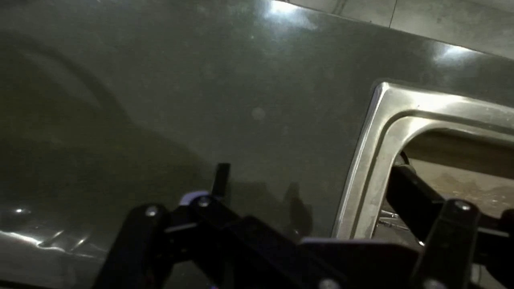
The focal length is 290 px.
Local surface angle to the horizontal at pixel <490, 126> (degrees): 19
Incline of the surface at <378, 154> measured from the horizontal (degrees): 14
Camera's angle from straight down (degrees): 9
